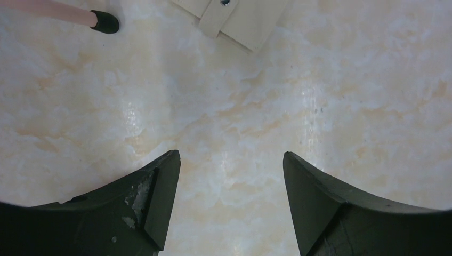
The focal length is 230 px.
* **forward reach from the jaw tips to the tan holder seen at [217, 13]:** 6 inches.
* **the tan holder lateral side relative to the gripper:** Left.
